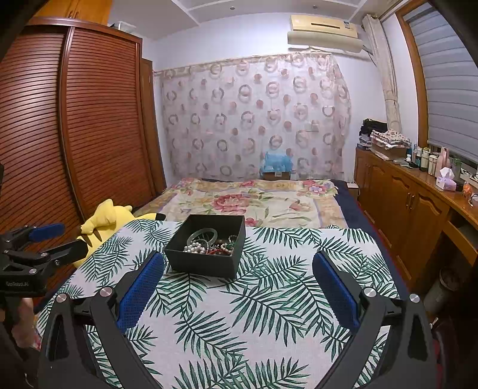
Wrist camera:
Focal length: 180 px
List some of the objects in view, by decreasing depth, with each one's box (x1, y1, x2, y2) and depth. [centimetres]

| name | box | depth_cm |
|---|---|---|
| patterned curtain | [160, 52, 351, 181] | 200.2 |
| floral blanket | [134, 178, 348, 228] | 112.9 |
| yellow plush toy | [73, 199, 157, 268] | 65.2 |
| pearl bracelet | [183, 242, 206, 254] | 33.5 |
| black box | [165, 214, 246, 279] | 29.1 |
| floral blanket | [57, 219, 398, 389] | 21.5 |

